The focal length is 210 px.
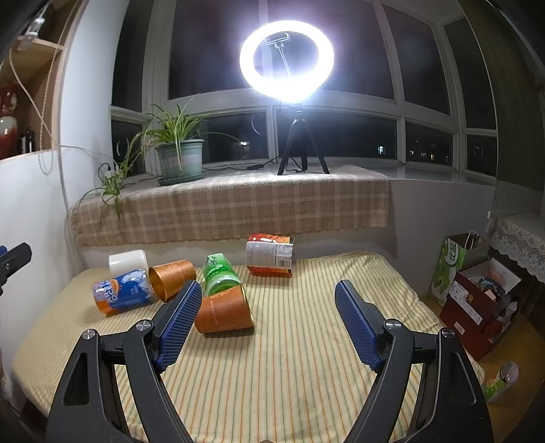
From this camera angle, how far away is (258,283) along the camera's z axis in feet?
1.359

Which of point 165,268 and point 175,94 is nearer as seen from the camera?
point 165,268

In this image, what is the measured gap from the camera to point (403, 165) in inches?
46.51

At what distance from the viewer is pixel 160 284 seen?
1.219 feet

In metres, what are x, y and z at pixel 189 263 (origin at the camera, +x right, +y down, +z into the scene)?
(-0.164, 0.076, 0.405)

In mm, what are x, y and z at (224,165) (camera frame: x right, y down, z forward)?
(-255, -353, 1158)

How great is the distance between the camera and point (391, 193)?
0.468 metres

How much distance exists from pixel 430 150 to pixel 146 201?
1.759 m

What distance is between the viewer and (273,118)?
107.0 centimetres

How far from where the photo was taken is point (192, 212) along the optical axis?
46.0cm

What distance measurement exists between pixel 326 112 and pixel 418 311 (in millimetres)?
1177

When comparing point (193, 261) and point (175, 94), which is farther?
point (175, 94)

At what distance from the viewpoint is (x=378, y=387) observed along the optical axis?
0.140 ft

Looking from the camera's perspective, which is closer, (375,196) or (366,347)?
(366,347)

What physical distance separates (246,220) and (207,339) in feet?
0.898

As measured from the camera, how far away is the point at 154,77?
0.893 metres

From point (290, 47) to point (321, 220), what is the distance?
0.484m
